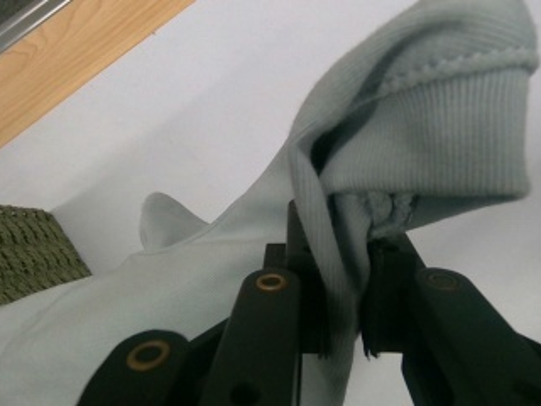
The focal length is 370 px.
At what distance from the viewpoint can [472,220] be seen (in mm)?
300

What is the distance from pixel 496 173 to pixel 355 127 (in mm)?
31

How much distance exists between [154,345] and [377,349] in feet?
0.154

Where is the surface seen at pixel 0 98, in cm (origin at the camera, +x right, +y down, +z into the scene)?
(-26.4, -10.2, 37.7)

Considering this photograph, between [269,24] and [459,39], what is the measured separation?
0.305 metres

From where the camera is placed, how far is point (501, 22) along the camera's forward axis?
6.4 centimetres

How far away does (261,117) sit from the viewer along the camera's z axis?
1.090ft

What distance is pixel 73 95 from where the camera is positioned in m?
0.354

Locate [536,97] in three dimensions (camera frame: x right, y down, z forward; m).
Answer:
(0.233, -0.093, 0.304)

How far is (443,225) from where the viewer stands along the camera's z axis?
0.303 metres

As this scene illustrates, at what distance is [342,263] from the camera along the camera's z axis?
83 mm

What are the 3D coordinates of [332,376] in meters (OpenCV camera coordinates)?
(0.015, 0.042, 0.088)

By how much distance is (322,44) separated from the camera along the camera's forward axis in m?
0.332

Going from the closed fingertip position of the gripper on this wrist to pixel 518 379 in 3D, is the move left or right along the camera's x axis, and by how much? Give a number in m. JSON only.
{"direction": "right", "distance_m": 0.016}

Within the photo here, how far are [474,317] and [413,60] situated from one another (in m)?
0.050

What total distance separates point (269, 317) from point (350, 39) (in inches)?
12.70

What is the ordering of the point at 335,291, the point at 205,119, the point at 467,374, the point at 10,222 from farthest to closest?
the point at 205,119 > the point at 10,222 > the point at 335,291 > the point at 467,374

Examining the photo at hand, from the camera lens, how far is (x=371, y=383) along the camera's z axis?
0.296m

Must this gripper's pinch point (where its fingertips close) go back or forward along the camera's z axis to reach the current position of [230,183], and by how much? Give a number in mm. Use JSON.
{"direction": "forward", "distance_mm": 217}

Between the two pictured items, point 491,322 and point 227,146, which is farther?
point 227,146

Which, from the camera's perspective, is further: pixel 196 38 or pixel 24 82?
pixel 24 82

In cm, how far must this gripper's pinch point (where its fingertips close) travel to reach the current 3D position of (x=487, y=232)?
24.9

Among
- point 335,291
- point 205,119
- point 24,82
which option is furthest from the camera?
point 24,82

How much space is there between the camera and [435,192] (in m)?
0.078

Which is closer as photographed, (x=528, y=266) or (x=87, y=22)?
(x=528, y=266)

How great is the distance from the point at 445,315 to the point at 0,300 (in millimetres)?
263

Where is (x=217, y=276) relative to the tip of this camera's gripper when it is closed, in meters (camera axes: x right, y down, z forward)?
(-0.040, 0.024, 0.049)
